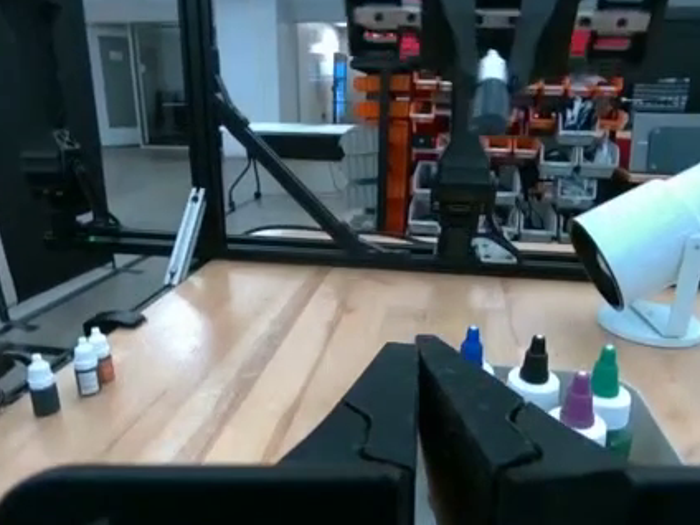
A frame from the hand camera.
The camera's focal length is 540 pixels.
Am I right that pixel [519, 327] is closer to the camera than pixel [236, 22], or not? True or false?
True.
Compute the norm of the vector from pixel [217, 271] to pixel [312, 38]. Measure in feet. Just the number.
14.3
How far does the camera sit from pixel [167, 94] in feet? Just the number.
15.3
